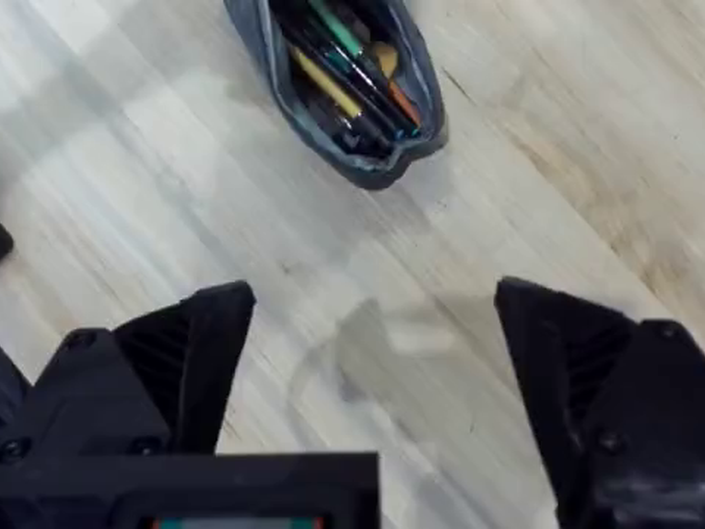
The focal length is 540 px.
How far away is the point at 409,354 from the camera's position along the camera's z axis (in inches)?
17.47

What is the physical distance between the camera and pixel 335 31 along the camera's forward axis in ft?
1.344

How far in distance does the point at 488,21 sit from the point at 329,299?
26.6 cm

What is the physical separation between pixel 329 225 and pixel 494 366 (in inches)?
7.02

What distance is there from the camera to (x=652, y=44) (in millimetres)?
422

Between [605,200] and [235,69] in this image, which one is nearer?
[605,200]

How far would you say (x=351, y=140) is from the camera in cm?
42.0

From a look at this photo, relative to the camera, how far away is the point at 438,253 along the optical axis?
44.2cm

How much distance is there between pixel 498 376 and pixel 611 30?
29.6 centimetres

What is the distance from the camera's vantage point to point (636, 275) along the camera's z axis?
42.2 centimetres

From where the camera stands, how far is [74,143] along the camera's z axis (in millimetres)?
482

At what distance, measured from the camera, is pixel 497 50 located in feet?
1.434

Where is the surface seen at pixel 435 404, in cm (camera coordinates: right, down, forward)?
(6.8, 11.5, 44.1)

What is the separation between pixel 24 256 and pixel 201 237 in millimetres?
163

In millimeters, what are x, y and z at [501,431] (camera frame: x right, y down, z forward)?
(121, 135, 434)

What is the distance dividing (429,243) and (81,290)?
30.6 centimetres

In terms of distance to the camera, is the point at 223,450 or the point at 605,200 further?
the point at 223,450

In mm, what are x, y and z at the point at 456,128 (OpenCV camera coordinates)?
(86, -113, 441)

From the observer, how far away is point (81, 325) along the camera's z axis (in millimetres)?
481

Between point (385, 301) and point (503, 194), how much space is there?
13.1 cm

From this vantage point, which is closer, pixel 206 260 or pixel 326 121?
pixel 326 121
